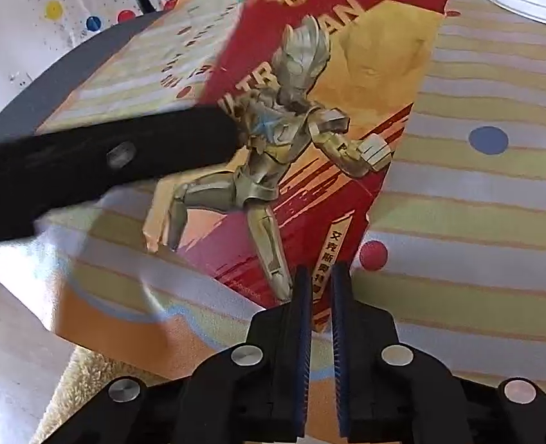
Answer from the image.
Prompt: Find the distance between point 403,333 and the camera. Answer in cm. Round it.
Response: 11 centimetres.

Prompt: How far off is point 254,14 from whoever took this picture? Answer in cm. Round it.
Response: 14 centimetres.

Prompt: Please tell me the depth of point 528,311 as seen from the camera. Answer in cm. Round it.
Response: 10 centimetres.

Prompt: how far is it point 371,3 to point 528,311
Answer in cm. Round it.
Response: 12 centimetres.

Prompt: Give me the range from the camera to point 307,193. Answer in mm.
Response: 135 millimetres.

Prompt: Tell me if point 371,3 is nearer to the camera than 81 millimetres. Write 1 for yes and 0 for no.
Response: 0

